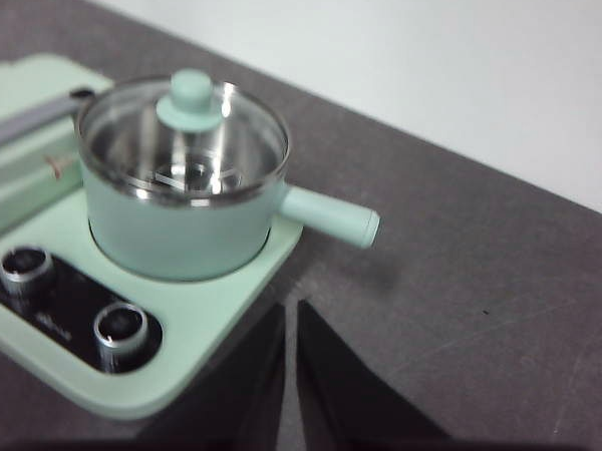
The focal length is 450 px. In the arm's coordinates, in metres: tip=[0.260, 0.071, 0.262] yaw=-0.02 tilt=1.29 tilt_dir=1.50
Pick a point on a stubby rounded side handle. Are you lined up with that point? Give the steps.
Stubby rounded side handle: pixel (330, 216)
Where the gripper would land if it went straight down: below the image
Gap right in the image ≈ 0.052 m
Gap up in the image ≈ 0.195 m
Image right, in the arm's axes = (cos(yaw), sin(yaw)) = (cos(-0.02), sin(-0.02)) = (1.000, -0.020)
Image up, in the arm's axes = (-sin(yaw), cos(yaw)) = (0.020, 1.000)
Move = gap right × image right + gap up × image up = 0.052 × (1.000, -0.020) + 0.195 × (0.020, 1.000) = (0.056, 0.194) m
Target = tip + move = (0.260, 0.071) + (0.056, 0.194) = (0.316, 0.265) m
Distance to move = √(0.056² + 0.194²) = 0.202 m
Lined up (within 0.02 m)? 0.202 ≥ 0.02, so no
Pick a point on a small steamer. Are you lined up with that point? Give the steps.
Small steamer: pixel (184, 233)
Where the gripper would land if it went straight down: below the image
Gap right in the image ≈ -0.053 m
Gap up in the image ≈ 0.158 m
Image right, in the arm's axes = (cos(yaw), sin(yaw)) = (cos(-0.02), sin(-0.02)) = (1.000, -0.020)
Image up, in the arm's axes = (-sin(yaw), cos(yaw)) = (0.020, 1.000)
Move = gap right × image right + gap up × image up = -0.053 × (1.000, -0.020) + 0.158 × (0.020, 1.000) = (-0.050, 0.159) m
Target = tip + move = (0.260, 0.071) + (-0.050, 0.159) = (0.210, 0.230) m
Distance to move = √((-0.050)² + 0.159²) = 0.167 m
Lined up (within 0.02 m)? 0.167 ≥ 0.02, so no
